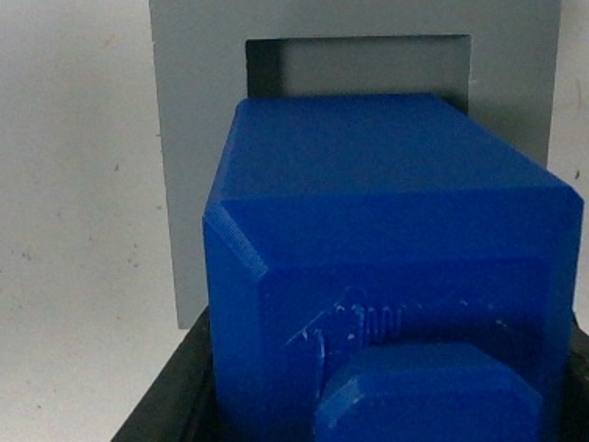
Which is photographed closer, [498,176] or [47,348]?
[498,176]

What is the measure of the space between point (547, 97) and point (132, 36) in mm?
137

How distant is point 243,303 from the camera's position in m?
0.072

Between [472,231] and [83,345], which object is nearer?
[472,231]

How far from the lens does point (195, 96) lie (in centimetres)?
13.8

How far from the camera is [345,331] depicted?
73 mm

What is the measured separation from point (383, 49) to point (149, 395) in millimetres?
94

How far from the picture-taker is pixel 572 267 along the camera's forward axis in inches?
2.99

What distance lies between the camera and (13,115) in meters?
0.216

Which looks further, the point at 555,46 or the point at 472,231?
the point at 555,46

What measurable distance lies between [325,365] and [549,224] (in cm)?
3.1

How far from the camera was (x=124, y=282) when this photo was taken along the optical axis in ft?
0.788

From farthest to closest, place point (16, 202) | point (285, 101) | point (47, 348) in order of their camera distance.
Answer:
point (47, 348) > point (16, 202) > point (285, 101)

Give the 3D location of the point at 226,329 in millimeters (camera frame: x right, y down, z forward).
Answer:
(-8, 13, 76)

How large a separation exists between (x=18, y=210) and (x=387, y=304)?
0.630 feet

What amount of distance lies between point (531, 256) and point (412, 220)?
1.4 centimetres

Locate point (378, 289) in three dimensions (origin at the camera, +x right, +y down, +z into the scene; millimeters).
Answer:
(9, 8, 71)

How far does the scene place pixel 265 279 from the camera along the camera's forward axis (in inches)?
2.75

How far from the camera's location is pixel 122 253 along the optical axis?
23.6 cm

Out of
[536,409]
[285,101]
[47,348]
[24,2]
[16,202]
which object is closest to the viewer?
[536,409]

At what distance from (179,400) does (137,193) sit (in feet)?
0.524

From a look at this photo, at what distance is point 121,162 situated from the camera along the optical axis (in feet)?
0.733

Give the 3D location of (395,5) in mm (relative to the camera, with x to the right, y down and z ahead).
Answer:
(22, -47, 131)
